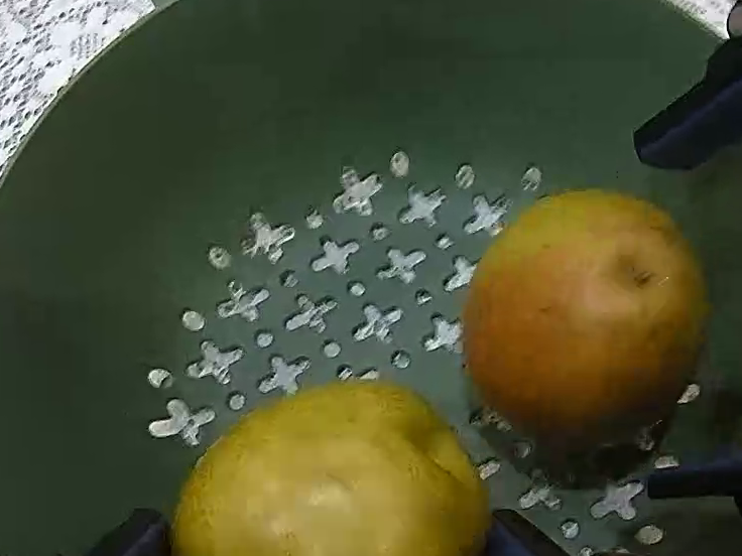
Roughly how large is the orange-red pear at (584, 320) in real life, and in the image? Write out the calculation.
Real span ≈ 5.9 cm
Opposite edges: (551, 443), (619, 193)
Span in the image = √((619 - 551)² + (443 - 193)²) = 259 px
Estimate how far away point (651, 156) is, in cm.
16.2
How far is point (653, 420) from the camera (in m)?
0.164
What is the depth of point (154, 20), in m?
0.170
